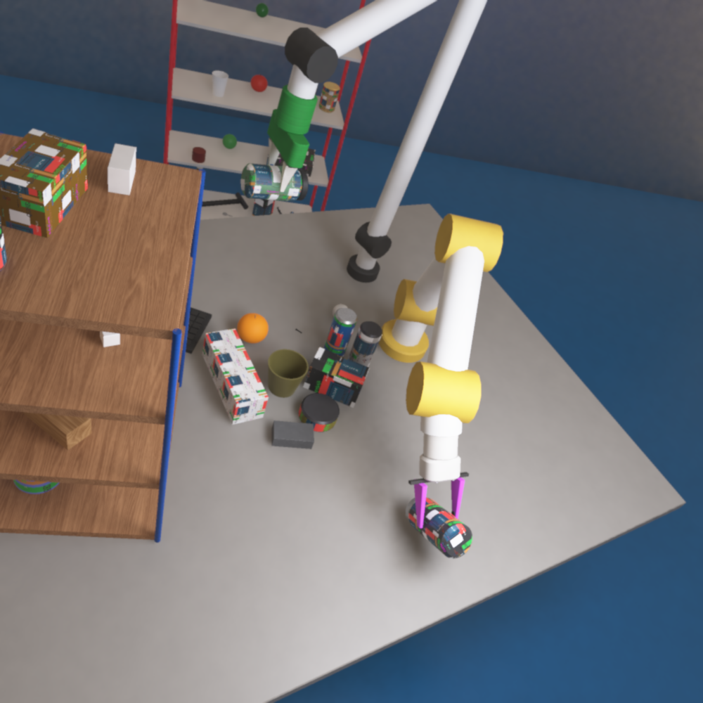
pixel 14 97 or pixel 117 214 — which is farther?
pixel 14 97

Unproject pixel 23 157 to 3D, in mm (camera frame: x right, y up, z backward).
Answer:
(-401, 237, -768)

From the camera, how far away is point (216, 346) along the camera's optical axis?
4.398 ft

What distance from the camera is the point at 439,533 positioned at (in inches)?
43.31

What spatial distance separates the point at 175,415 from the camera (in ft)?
4.199

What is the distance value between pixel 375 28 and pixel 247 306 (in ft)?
2.275

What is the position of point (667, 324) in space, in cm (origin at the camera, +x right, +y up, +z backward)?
(175.6, 15.0, -349.3)

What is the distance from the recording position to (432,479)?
1.116m

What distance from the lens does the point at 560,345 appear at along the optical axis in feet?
10.190

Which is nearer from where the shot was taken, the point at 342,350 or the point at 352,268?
the point at 342,350

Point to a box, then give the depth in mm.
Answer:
(234, 376), 1298 mm

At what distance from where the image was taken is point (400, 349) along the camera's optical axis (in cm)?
154.1

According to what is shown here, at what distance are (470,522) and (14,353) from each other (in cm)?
89.8

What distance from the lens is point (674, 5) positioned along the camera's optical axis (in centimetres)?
367.3

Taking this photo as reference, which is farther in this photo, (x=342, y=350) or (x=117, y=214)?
(x=342, y=350)

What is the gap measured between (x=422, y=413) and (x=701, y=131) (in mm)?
4297

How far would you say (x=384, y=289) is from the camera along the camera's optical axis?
1743 mm

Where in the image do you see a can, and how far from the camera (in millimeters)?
(341,331), 1427 millimeters

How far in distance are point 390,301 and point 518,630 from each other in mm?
1160
